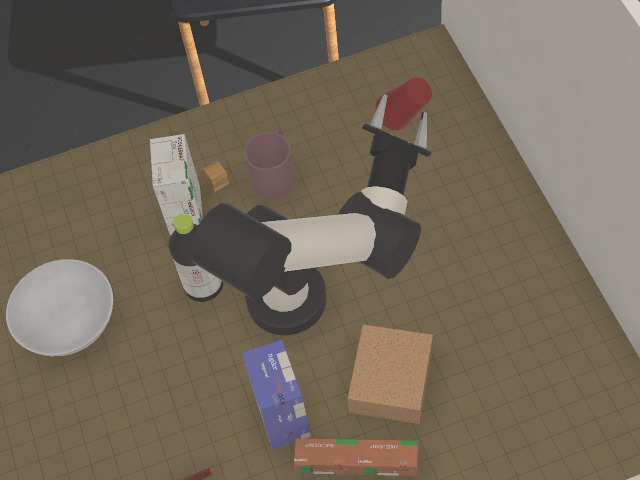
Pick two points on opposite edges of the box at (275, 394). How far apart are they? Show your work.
Real size ≈ 6.4 cm
Endpoints: (257, 401), (298, 387)
Apparent size = √((298 − 257)² + (401 − 387)²) = 43 px
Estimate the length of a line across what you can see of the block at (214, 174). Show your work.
Real size ≈ 4.6 cm
Endpoints: (210, 165), (222, 187)
Apparent size = √((222 − 210)² + (187 − 165)²) = 25 px
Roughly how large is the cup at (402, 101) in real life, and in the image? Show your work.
Real size ≈ 10.9 cm
Endpoints: (382, 123), (424, 80)
Apparent size = √((424 − 382)² + (123 − 80)²) = 60 px
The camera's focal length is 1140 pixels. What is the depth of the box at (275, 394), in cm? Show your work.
Depth = focal length × real size / apparent size = 1140 × 6.4 / 43 = 169.7 cm
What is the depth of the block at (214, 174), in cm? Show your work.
Depth = focal length × real size / apparent size = 1140 × 4.6 / 25 = 209.8 cm
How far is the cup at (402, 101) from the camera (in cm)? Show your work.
Depth = focal length × real size / apparent size = 1140 × 10.9 / 60 = 207.1 cm
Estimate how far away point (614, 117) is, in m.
1.630
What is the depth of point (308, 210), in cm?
205.8
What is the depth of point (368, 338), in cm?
185.1
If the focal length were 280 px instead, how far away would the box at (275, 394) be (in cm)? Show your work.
Depth = focal length × real size / apparent size = 280 × 6.4 / 43 = 41.7 cm
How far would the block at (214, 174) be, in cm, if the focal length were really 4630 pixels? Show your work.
Depth = focal length × real size / apparent size = 4630 × 4.6 / 25 = 851.9 cm
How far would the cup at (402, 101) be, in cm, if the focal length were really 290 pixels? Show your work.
Depth = focal length × real size / apparent size = 290 × 10.9 / 60 = 52.7 cm
